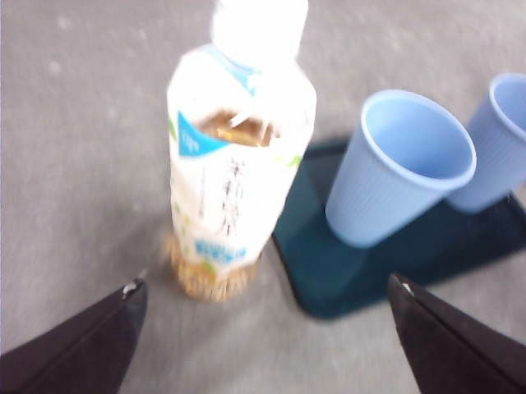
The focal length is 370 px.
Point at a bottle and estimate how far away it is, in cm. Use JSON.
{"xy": [242, 98], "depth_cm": 13.7}
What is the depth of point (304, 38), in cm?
48.6
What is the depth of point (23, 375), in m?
0.071
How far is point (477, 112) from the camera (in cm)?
32.2
